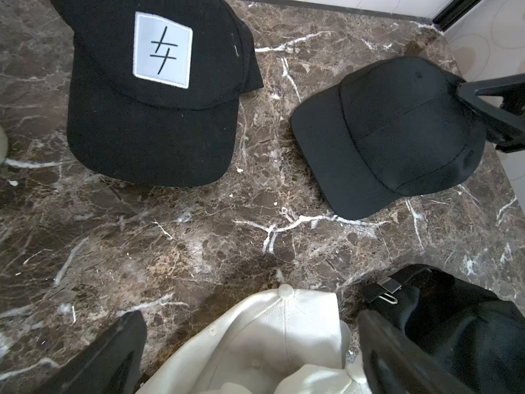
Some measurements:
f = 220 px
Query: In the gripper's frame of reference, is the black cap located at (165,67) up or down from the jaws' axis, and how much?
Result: Go 9.5 centimeters up.
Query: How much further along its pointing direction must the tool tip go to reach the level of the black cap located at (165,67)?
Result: About 17.0 centimeters.
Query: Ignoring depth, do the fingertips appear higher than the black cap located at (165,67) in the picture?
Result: No.
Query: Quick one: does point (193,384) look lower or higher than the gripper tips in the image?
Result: In the image, point (193,384) appears lower than the gripper tips.
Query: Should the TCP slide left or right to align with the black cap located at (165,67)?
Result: Left, as far as I can tell.
